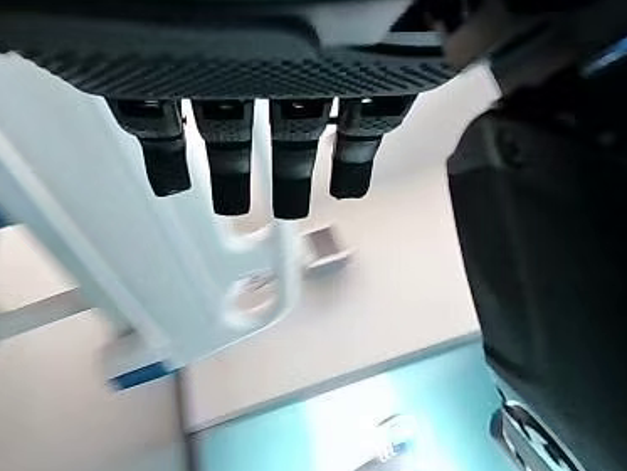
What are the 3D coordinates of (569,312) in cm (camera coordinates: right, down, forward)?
(3.7, 1.1, 7.7)

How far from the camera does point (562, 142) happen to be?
0.061m

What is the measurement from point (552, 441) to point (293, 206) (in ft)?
0.334

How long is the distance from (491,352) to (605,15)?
6.7 centimetres

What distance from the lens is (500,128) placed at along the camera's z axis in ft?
0.224

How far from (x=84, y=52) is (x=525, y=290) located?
0.069 meters

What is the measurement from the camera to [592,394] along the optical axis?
0.090 meters

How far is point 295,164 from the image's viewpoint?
0.154 meters

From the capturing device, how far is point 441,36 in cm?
6.6

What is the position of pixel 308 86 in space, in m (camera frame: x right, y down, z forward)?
(-0.001, -0.022, 0.076)

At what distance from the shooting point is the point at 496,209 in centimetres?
7.3

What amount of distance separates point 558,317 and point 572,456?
0.039m

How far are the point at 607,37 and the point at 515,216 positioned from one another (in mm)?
22

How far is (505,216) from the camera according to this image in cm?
7.2

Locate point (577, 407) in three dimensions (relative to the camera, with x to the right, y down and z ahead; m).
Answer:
(0.047, 0.031, 0.094)

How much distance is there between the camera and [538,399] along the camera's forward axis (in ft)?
0.330

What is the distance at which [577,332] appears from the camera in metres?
0.082
